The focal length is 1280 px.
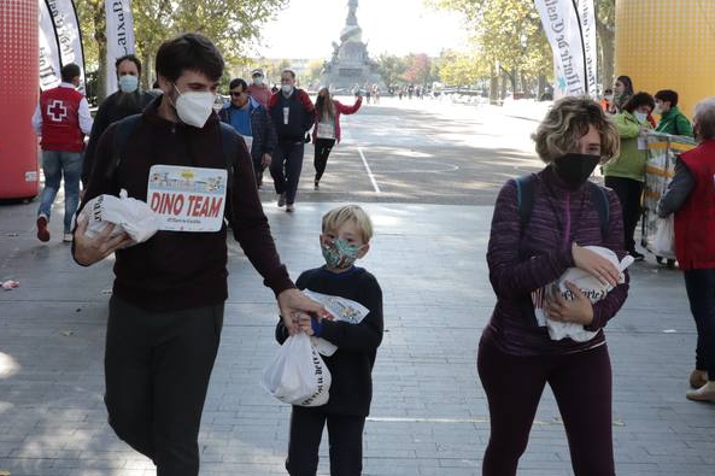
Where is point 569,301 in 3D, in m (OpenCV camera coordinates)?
(0.67, 0.20, 4.11)

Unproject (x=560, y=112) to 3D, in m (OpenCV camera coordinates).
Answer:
(0.67, -0.42, 4.28)

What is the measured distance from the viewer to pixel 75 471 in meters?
5.80

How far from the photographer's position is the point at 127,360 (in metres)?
4.41

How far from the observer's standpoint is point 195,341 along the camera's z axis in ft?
14.4

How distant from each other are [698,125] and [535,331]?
11.9ft

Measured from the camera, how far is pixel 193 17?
5008 cm

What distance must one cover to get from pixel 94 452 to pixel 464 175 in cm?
1944

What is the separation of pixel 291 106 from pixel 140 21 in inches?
1155

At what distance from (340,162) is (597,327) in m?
25.1

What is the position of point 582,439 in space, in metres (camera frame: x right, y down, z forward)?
(0.74, 0.66, 4.27)

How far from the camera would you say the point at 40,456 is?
6.03 meters

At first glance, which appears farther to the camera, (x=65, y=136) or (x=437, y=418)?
(x=65, y=136)

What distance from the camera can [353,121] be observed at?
6171 cm

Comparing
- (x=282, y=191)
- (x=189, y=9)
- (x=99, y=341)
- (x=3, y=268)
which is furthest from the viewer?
(x=189, y=9)

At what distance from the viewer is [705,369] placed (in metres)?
7.45

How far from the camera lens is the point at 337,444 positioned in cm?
465

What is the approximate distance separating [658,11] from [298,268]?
613cm

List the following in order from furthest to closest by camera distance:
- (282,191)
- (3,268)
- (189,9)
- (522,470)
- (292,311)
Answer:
(189,9) > (282,191) > (3,268) > (522,470) > (292,311)

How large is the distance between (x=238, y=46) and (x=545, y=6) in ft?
119

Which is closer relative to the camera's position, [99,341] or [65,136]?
[99,341]

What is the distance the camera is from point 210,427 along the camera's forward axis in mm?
6605

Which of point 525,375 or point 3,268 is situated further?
point 3,268
